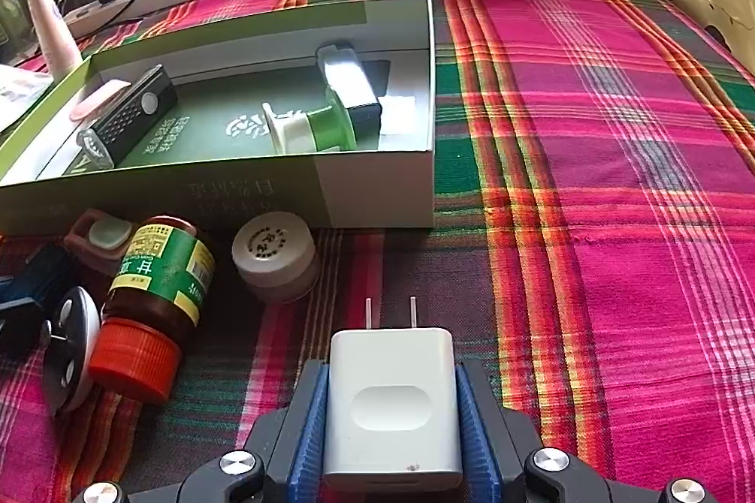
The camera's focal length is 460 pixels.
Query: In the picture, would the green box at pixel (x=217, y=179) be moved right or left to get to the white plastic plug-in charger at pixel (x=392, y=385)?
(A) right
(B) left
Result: A
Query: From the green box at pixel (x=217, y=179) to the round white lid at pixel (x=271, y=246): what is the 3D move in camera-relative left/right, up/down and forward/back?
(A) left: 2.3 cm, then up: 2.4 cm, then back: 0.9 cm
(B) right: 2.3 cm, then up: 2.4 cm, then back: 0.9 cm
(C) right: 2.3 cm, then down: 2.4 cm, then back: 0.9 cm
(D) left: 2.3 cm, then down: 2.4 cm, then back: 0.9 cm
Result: C
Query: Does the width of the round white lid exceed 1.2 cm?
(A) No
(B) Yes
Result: B
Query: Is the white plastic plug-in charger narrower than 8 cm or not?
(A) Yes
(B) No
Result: A
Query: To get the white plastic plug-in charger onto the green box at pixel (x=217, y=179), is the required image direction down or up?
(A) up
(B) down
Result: A
